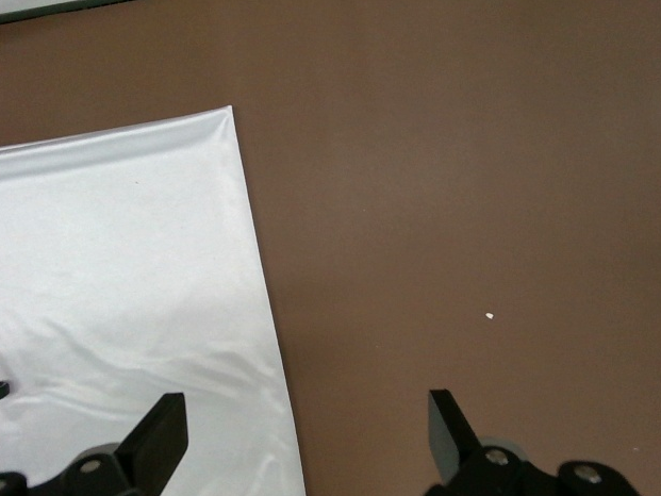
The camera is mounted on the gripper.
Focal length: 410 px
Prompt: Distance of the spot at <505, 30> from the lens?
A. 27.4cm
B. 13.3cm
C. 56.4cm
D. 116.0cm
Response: C.

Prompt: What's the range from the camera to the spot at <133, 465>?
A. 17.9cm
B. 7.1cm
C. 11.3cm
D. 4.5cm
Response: C.

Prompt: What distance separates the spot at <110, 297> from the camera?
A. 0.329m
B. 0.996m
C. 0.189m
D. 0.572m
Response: D.

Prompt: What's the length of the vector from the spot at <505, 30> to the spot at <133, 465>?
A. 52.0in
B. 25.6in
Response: B.

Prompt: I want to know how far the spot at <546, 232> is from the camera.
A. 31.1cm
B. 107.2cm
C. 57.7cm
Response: C.

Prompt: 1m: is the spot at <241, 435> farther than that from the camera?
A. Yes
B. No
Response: B.

